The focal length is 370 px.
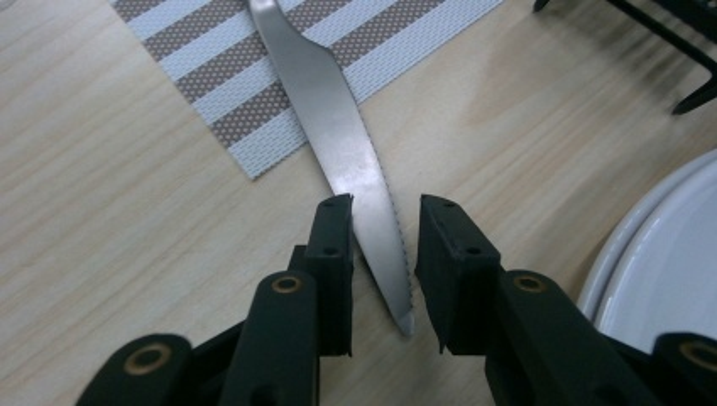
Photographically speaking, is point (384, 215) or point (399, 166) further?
point (399, 166)

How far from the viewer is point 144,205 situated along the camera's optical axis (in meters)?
0.115

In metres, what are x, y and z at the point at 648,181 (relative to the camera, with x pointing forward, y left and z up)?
(0.122, -0.097, 0.007)

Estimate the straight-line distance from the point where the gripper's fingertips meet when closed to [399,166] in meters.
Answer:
0.022

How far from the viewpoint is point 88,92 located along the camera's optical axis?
128mm

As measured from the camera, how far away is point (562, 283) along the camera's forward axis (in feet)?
0.363

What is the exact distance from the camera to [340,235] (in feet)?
0.256

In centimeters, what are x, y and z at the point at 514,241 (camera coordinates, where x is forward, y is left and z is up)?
(11.4, -4.9, -1.2)

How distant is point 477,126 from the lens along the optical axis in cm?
12.7

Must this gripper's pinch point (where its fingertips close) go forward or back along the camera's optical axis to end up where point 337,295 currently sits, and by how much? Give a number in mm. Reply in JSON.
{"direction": "back", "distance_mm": 41}

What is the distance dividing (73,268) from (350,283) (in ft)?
0.291

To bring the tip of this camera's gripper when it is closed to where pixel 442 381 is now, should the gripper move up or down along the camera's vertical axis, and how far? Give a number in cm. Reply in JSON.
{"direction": "down", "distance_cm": 4.2}

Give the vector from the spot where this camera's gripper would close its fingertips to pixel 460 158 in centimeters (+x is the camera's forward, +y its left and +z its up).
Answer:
(0.9, -2.5, 2.3)

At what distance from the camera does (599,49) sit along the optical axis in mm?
137

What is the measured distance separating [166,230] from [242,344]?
73 mm

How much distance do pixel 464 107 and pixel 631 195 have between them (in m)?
0.062

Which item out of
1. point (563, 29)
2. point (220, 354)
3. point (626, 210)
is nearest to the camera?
point (220, 354)

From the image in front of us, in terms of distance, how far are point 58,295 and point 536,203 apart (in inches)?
5.86

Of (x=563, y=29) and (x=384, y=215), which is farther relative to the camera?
(x=563, y=29)

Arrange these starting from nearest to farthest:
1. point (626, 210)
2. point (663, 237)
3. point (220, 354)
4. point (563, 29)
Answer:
point (220, 354) < point (663, 237) < point (626, 210) < point (563, 29)

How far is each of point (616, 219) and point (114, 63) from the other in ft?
0.594

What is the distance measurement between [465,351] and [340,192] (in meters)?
0.049

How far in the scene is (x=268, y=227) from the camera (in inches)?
4.50

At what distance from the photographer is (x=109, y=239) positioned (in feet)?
0.368

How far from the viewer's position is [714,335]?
10.0cm

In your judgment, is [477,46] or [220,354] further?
[477,46]

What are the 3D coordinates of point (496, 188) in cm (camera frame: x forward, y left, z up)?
(12.0, -4.5, 0.5)
